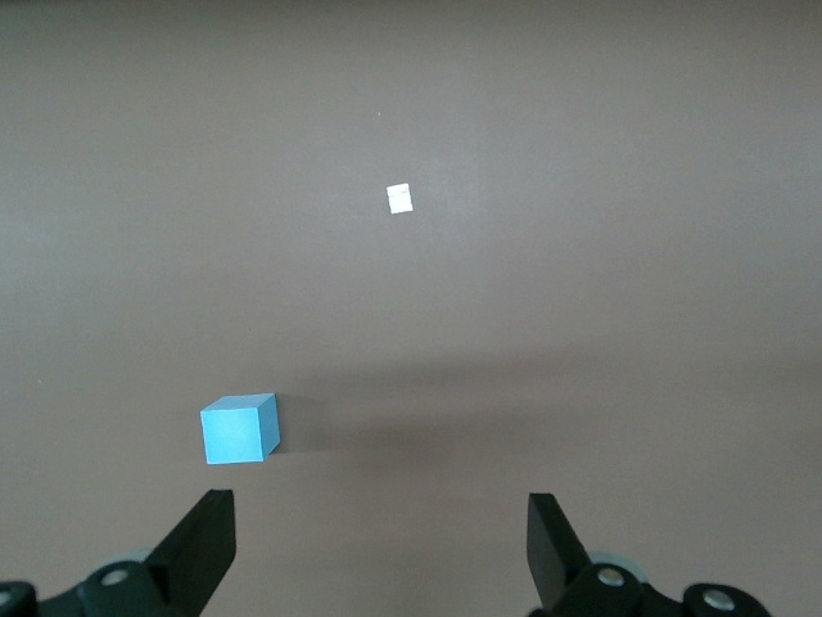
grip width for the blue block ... 8 cm
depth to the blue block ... 52 cm
